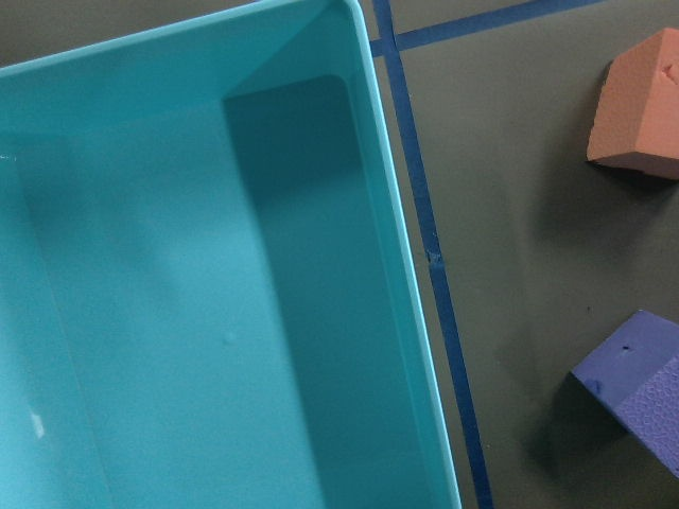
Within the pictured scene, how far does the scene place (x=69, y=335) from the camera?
335mm

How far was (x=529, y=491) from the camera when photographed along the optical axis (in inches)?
13.14

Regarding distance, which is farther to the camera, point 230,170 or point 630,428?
point 230,170

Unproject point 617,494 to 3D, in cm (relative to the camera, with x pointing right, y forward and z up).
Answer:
(18.7, 33.1, -16.0)

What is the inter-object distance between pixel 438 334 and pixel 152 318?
191 mm

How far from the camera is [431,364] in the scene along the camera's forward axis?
0.216 meters

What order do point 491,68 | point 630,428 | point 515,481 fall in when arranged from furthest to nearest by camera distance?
1. point 515,481
2. point 491,68
3. point 630,428

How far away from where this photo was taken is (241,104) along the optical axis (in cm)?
31.0

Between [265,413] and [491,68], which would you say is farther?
[265,413]

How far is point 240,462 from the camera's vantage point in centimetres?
34.0

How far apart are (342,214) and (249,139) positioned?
0.075 metres

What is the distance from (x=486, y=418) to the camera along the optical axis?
1.079 feet

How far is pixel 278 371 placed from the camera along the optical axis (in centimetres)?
33.0

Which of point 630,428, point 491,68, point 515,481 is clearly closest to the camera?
point 630,428

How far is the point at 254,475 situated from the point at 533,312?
0.716 ft

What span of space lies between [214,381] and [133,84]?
0.628ft

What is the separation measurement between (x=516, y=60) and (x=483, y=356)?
0.612ft

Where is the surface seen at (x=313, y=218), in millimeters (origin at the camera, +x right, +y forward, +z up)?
(-17, 316, 25)

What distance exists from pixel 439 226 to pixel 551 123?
9.2 cm

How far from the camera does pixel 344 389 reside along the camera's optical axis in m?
0.330

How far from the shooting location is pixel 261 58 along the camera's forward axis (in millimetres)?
257

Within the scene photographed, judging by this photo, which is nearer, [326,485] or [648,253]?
[648,253]

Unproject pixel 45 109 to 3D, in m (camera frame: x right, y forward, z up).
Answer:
(-0.158, 0.264, 0.079)
